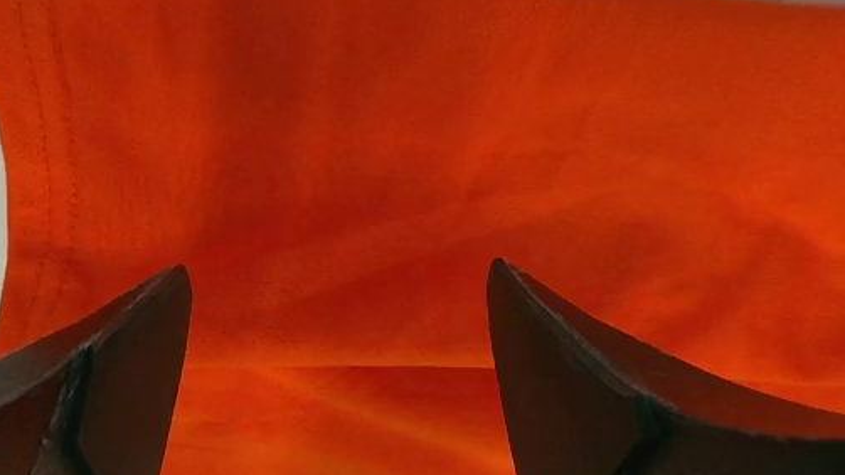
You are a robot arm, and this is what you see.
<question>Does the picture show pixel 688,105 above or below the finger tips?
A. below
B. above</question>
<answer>B</answer>
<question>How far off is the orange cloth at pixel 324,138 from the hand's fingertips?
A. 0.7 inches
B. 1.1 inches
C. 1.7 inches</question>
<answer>C</answer>
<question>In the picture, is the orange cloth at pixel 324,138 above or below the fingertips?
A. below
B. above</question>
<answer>B</answer>
